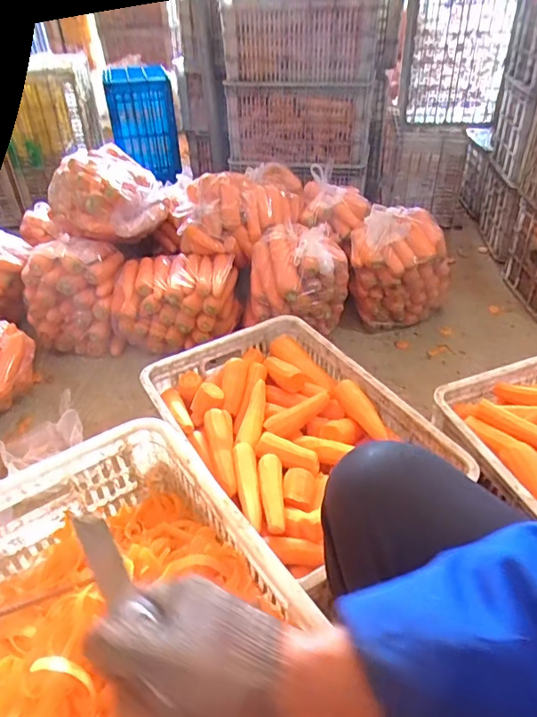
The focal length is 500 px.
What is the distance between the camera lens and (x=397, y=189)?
228.7 centimetres

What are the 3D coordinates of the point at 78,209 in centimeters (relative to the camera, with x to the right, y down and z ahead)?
(-54.2, -42.5, 143.9)

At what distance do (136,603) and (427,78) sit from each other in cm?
265.6

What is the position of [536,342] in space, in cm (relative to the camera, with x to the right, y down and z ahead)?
(77.0, -4.7, 144.9)

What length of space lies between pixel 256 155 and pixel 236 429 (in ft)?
5.15

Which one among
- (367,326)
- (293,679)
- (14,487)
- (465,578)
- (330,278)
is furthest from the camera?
(367,326)

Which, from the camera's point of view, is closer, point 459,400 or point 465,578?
point 465,578

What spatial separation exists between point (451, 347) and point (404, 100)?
162.4 cm

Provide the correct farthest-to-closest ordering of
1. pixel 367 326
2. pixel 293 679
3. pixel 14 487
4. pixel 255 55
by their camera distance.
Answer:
pixel 255 55 → pixel 367 326 → pixel 14 487 → pixel 293 679

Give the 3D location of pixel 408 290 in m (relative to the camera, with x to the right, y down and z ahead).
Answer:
(0.387, -0.188, 1.394)

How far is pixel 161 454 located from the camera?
806 millimetres

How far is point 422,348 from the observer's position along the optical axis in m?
1.42

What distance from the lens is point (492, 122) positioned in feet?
7.28

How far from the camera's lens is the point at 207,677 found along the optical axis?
0.28 meters

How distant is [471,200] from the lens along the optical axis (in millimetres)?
2358

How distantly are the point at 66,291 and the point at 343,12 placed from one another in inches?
67.42

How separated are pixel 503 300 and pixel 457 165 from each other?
938 mm

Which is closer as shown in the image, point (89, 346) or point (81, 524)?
point (81, 524)

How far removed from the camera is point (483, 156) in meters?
2.35

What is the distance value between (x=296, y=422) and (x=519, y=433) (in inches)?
14.23

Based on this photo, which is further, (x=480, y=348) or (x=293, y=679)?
(x=480, y=348)

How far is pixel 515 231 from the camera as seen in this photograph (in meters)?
1.65

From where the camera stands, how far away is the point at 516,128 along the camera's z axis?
72.72 inches
